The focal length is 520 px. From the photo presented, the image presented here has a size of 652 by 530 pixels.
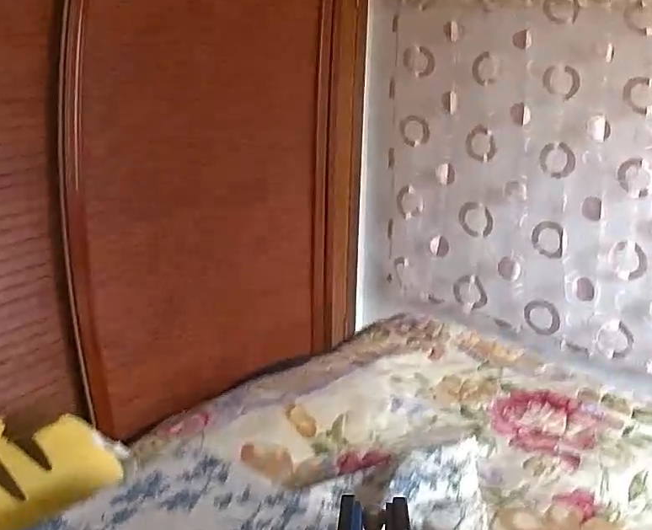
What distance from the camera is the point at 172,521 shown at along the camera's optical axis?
0.379m

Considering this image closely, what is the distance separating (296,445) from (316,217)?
2.232 feet

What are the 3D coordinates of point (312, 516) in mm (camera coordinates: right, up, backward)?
(-13, -202, -384)

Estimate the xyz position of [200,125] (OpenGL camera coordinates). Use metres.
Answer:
(-0.267, 0.306, -1.061)

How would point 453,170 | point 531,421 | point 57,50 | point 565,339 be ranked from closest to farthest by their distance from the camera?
point 57,50, point 531,421, point 565,339, point 453,170

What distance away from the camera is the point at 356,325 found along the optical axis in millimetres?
2520

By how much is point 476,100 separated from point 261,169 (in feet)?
3.967

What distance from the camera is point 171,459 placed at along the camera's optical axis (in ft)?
1.542

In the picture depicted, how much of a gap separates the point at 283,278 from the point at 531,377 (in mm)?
699

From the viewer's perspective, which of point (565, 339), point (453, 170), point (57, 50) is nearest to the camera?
point (57, 50)

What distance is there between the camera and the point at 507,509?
0.745m

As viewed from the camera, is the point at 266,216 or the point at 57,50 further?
the point at 266,216

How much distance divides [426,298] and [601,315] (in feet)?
2.607

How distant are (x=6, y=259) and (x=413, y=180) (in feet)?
5.870

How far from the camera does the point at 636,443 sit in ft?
3.096

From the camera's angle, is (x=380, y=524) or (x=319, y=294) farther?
(x=319, y=294)

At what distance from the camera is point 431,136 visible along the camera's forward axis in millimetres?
2195

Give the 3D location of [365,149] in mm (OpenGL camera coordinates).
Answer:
(174, 549, -2411)

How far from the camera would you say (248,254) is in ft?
4.060

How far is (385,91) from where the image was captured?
228.8cm

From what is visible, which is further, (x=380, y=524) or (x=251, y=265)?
(x=251, y=265)

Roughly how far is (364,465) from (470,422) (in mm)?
296

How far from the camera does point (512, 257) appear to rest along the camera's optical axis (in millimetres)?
2049
